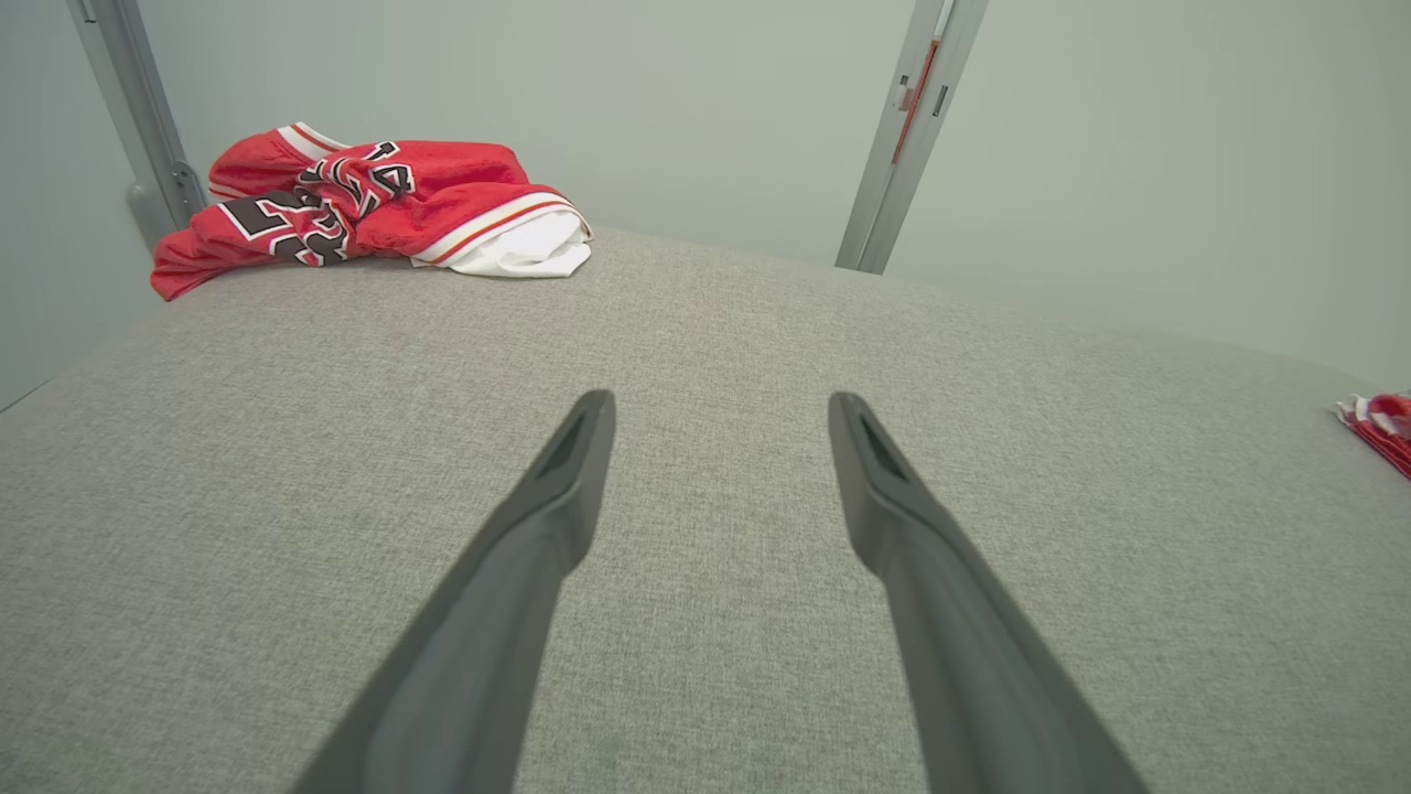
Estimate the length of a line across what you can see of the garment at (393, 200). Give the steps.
True size ≈ 22.6 cm
Endpoints: (199, 213), (555, 191)
Size in pixels = √((555 - 199)² + (213 - 191)²) = 357 px
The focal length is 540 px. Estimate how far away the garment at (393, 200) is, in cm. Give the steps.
Depth = focal length × true size / size in pixels = 540 × 22.6 / 357 = 34.2 cm
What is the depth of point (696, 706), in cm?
17.6
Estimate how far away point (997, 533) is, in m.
0.244
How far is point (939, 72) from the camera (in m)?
0.638
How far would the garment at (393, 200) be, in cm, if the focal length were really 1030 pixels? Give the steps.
Depth = focal length × true size / size in pixels = 1030 × 22.6 / 357 = 65.2 cm
